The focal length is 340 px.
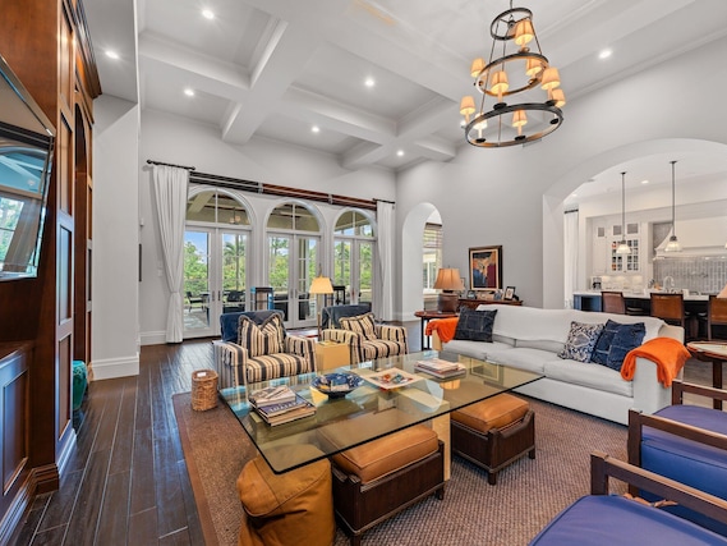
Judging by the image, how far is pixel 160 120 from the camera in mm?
6108

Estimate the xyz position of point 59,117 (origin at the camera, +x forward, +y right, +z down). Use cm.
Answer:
(224, -191, -98)

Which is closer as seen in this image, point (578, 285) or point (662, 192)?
point (662, 192)

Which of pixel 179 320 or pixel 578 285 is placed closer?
pixel 179 320

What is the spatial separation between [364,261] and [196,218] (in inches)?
155

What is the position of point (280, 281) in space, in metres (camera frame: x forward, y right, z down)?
(7.60, -1.80, 0.19)

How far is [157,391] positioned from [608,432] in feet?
14.1

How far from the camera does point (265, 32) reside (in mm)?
4022

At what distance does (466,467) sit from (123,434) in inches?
105

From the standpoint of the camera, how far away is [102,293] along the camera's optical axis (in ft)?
14.1

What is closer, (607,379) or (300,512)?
(300,512)

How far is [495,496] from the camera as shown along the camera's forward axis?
1.95m

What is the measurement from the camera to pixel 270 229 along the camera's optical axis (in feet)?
24.2

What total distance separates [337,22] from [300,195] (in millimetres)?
4303

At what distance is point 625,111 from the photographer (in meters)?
4.49

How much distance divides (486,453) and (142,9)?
5168 millimetres

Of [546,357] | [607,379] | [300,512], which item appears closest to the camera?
[300,512]

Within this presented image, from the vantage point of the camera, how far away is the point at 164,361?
5.04 meters

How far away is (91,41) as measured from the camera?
11.3ft

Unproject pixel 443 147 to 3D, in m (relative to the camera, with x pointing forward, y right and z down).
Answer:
(6.99, 1.68, -2.59)

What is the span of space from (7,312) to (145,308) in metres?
4.37

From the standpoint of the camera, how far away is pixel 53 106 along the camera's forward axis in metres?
2.19

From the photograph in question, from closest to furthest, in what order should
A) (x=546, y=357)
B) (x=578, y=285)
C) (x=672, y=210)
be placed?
(x=546, y=357), (x=672, y=210), (x=578, y=285)
